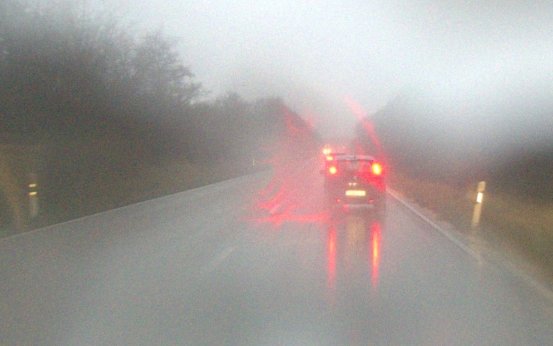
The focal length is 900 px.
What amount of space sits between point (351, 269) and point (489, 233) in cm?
660

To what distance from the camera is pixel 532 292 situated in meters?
9.86

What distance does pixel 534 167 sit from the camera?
101 feet

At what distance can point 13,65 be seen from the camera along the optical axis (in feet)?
96.0

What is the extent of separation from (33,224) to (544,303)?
12.3 metres

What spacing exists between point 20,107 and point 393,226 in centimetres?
1268

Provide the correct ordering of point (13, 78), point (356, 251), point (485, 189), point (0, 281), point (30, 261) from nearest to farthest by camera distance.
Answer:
point (0, 281), point (30, 261), point (485, 189), point (356, 251), point (13, 78)

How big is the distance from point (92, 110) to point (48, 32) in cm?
349

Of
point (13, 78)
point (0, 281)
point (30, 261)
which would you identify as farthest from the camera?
point (13, 78)

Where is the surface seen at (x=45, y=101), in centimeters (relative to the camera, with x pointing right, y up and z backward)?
(-802, 239, -3224)

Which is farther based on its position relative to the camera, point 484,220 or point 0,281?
point 484,220

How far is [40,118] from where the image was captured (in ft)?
106

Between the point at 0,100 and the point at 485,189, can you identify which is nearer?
the point at 485,189

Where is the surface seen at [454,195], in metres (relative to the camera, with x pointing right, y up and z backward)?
(3.73, -0.44, -18.59)

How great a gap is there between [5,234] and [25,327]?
8.51m

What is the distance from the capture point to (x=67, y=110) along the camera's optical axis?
3332 cm

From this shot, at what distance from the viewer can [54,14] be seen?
36742mm

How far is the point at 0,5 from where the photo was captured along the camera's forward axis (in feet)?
100

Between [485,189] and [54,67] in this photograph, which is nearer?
[485,189]

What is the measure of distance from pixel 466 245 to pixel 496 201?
1086 millimetres

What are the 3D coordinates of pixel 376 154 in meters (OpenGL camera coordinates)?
(2.56, 0.45, -22.89)

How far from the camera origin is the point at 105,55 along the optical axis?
38548 millimetres

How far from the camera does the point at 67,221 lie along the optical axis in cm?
1898
